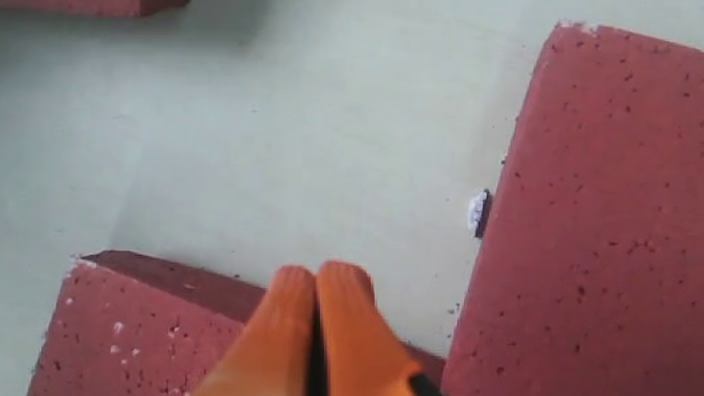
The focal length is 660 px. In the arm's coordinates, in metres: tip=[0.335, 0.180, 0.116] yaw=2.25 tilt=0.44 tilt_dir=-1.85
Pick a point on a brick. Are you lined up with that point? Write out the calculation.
Brick: at (600, 346)
Where the gripper would land: (404, 224)
Offset right in the picture ~ 0.061 m
Offset up in the picture ~ -0.025 m
Picture right, in the arm's axes = (cos(yaw), sin(yaw)) = (cos(2.25), sin(2.25)) = (-0.628, 0.778)
Picture up, in the arm's axes = (-sin(yaw), cos(yaw)) = (-0.778, -0.628)
Move = offset right * picture right + offset up * picture up = 0.061 * (-0.628, 0.778) + (-0.025) * (-0.778, -0.628) = (-0.019, 0.063) m
New position = tip + move = (0.335, 0.180) + (-0.019, 0.063) = (0.316, 0.243) m
Distance to move = sqrt((-0.019)**2 + 0.063**2) = 0.066 m
Lined up (within 0.02 m)? 0.066 >= 0.02, so no
